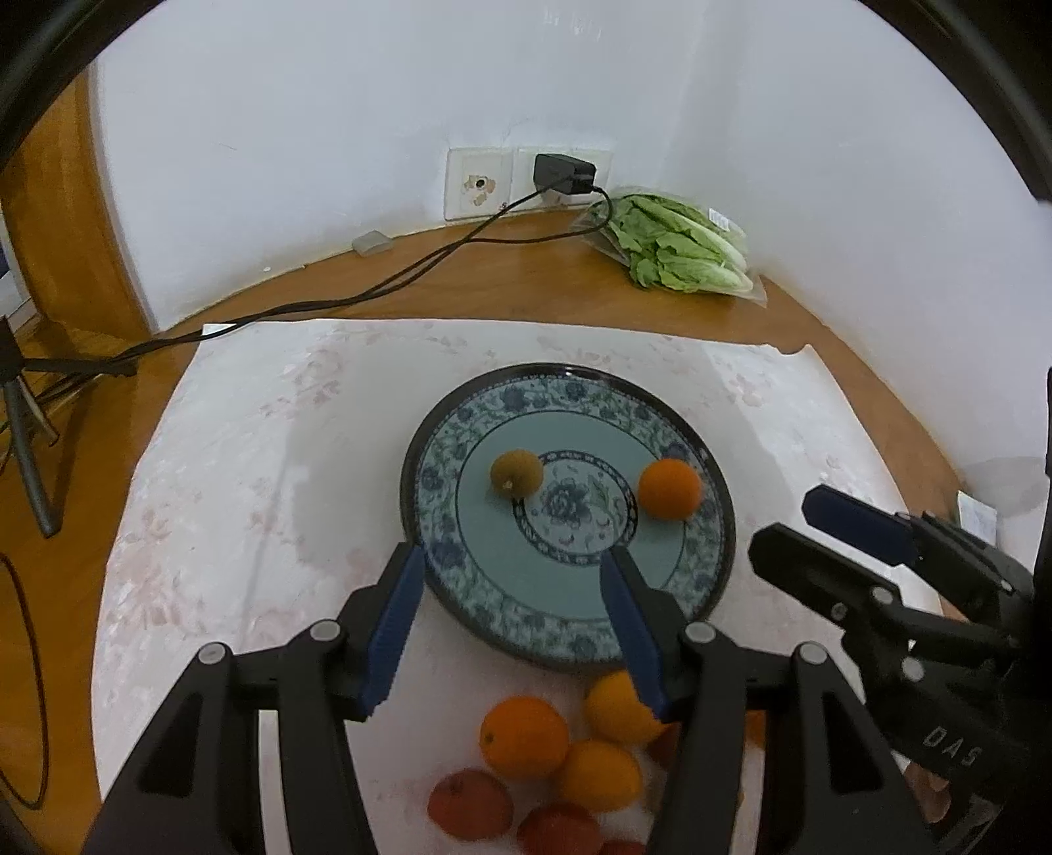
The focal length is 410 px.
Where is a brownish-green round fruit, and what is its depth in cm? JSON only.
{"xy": [517, 473], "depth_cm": 19.0}
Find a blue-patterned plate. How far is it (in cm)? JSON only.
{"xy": [433, 421], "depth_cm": 20.8}
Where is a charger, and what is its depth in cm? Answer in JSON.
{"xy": [565, 175], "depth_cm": 37.9}
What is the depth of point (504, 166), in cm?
38.6
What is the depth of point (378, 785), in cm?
11.5
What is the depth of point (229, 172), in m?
0.21
